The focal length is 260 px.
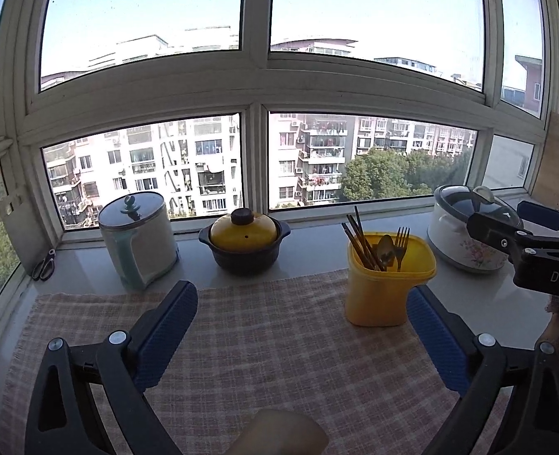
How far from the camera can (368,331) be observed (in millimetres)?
406

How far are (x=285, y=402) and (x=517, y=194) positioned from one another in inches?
61.11

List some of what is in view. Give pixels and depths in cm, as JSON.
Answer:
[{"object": "white kettle", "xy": [139, 238], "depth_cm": 44.4}, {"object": "flowered rice cooker", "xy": [454, 236], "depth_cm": 48.8}, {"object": "checked cloth", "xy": [256, 343], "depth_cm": 39.4}, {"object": "yellow plastic holder", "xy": [383, 288], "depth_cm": 34.8}, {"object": "yellow lid", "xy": [244, 244], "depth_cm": 49.7}]

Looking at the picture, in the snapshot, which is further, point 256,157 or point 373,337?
point 256,157

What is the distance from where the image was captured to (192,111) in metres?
0.517

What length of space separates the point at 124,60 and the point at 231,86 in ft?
0.930

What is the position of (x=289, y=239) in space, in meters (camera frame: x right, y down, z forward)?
(0.025, 0.031, 0.664)

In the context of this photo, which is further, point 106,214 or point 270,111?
point 270,111

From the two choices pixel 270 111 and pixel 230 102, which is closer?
pixel 230 102

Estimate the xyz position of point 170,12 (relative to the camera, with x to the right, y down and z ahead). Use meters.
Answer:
(-0.261, -0.476, 0.382)

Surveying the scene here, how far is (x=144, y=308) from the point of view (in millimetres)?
442

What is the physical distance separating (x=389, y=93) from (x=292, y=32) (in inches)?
11.68

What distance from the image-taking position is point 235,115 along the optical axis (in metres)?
0.580

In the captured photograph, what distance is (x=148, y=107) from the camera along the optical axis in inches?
18.63

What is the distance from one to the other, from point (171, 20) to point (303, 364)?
734 millimetres

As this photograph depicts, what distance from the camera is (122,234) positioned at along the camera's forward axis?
0.421 m

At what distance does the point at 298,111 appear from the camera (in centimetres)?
60.2

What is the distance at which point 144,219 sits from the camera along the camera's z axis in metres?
0.451
